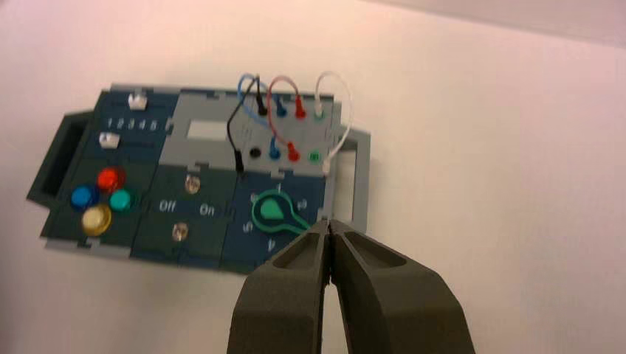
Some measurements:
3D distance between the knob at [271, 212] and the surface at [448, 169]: 25.4 centimetres
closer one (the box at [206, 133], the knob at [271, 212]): the knob
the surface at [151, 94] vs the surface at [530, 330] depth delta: 6.1 centimetres
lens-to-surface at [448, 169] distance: 42.4 centimetres
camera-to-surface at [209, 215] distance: 33.6 centimetres
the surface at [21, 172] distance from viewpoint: 46.9 centimetres
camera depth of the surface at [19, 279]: 40.9 centimetres
